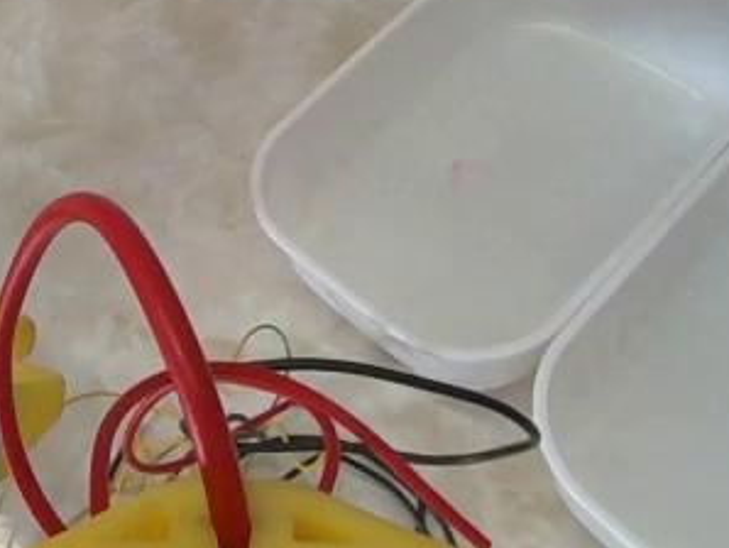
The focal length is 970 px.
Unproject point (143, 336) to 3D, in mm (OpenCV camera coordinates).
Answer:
(-113, 32, 486)

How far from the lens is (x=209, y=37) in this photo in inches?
22.97

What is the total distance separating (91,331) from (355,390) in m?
0.139

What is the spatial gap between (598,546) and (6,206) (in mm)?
350

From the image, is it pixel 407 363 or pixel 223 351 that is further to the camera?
pixel 223 351

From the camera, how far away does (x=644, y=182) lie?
50.5cm

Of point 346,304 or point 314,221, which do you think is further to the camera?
point 314,221

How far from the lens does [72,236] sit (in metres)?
0.519

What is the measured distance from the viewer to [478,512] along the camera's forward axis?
0.436 m

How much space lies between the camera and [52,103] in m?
0.568

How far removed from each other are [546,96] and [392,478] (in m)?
0.225

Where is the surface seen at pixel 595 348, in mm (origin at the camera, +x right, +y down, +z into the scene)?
(96, 31, 433)

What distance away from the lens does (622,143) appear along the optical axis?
20.39 inches

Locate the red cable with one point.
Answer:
(74,209)

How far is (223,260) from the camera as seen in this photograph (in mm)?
505

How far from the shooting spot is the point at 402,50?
503 mm

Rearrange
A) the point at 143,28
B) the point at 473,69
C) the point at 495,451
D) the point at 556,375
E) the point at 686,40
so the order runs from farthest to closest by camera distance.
the point at 143,28, the point at 473,69, the point at 686,40, the point at 495,451, the point at 556,375

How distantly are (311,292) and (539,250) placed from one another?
11.4 cm
